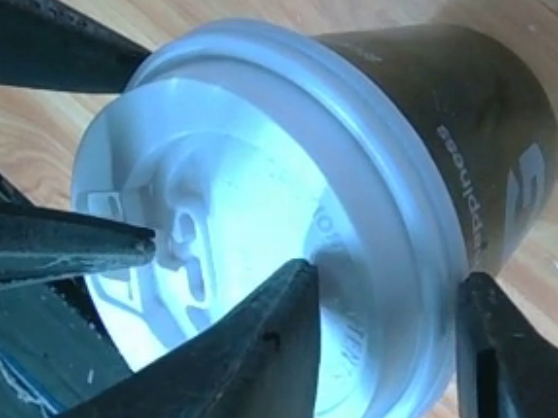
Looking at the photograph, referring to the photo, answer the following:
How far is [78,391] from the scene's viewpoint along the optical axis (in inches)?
16.45

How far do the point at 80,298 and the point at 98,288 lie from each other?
0.733ft

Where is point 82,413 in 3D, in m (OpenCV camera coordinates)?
(-0.019, 0.020, 0.087)

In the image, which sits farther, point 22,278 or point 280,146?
point 22,278

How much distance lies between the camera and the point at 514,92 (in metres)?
0.205

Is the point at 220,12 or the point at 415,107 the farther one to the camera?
the point at 220,12

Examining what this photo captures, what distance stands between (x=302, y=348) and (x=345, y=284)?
1.7 cm

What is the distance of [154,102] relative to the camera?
0.522 ft

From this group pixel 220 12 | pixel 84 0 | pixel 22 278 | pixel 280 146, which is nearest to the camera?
pixel 280 146

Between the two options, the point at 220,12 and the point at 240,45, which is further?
the point at 220,12

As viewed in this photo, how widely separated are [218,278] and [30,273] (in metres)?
0.037

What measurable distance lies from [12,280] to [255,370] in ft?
0.284

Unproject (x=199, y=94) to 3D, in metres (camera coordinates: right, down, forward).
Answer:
(-0.013, -0.020, 0.152)

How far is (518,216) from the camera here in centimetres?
18.9

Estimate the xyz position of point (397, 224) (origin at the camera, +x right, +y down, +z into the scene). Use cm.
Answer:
(2.0, 0.3, 14.0)

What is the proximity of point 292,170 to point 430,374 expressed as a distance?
0.044 metres

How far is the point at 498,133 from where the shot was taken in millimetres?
184

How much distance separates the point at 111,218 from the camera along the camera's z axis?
16.9 cm

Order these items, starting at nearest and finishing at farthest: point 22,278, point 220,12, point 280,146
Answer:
point 280,146, point 22,278, point 220,12

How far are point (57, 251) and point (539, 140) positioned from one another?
0.121 meters

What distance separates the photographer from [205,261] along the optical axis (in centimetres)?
16.2

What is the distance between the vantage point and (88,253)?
0.514 ft

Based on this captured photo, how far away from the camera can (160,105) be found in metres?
0.159
